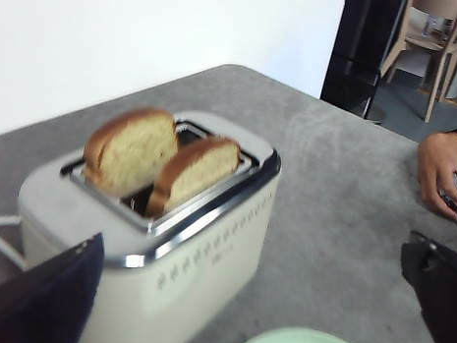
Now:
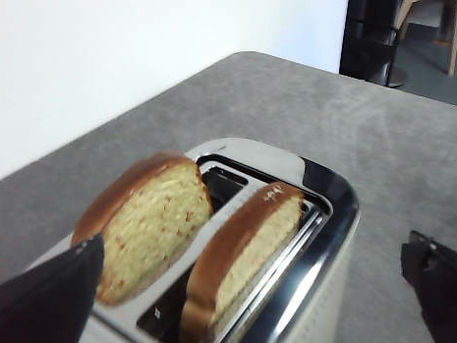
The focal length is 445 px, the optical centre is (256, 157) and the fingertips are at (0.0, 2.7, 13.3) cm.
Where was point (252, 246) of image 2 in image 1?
[199, 165]
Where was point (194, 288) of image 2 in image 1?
[157, 183]
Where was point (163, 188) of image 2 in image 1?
[149, 127]
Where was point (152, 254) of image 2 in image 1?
[134, 171]
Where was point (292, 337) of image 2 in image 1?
[215, 230]
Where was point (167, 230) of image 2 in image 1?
[146, 158]
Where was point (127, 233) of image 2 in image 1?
[120, 150]
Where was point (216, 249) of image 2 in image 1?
[175, 160]
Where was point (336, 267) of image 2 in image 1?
[256, 203]
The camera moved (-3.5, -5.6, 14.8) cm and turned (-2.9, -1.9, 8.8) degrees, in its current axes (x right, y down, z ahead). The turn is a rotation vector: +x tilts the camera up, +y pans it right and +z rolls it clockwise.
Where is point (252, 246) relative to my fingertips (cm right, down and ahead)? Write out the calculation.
In image 1: (199, 165)
Lens distortion: small
With the camera's turn undone = (199, 165) rotated by (2.9, 1.9, -8.8) degrees = (214, 150)
Parallax in y = 150 - 246 = -96 px
Pixels from centre = 150 - 157 = -7 px
Depth = (focal length * move down - pixels from centre * move ahead) / parallax = (445 * (-5.6) - (-7) * 14.8) / (-96) = (-2492 - (-103.6)) / (-96) = -2388.4 / (-96) = 24.9 cm
Right of the camera = (x - centre x) * depth / focal length = (252 - 256) * 24.9 / 445 = -0.2 cm
Down from the camera = (y - centre y) * depth / focal length = (246 - 157) * 24.9 / 445 = 5.0 cm
Offset = (right, down, depth) - fingertips = (-0.2, 5.0, 24.9) - (0.0, 2.7, 13.3) = (-0.2, 2.3, 11.6) cm
Is that point where the fingertips would close? no
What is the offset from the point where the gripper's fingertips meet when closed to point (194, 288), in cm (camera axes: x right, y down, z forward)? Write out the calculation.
In image 1: (157, 183)
Lens distortion: small
With the camera's turn undone = (157, 183) rotated by (2.9, 1.9, -8.8) degrees = (176, 174)
Parallax in y = 174 - 288 = -114 px
Pixels from centre = 174 - 157 = 17 px
Depth = (focal length * move down - pixels from centre * move ahead) / parallax = (445 * (-5.6) - 17 * 14.8) / (-114) = (-2492 - 251.6) / (-114) = -2743.6 / (-114) = 24.1 cm
Right of the camera = (x - centre x) * depth / focal length = (194 - 256) * 24.1 / 445 = -3.4 cm
Down from the camera = (y - centre y) * depth / focal length = (288 - 157) * 24.1 / 445 = 7.1 cm
Offset = (right, down, depth) - fingertips = (-3.4, 7.1, 24.1) - (0.0, 2.7, 13.3) = (-3.4, 4.4, 10.8) cm
Is that point where the fingertips would close? no
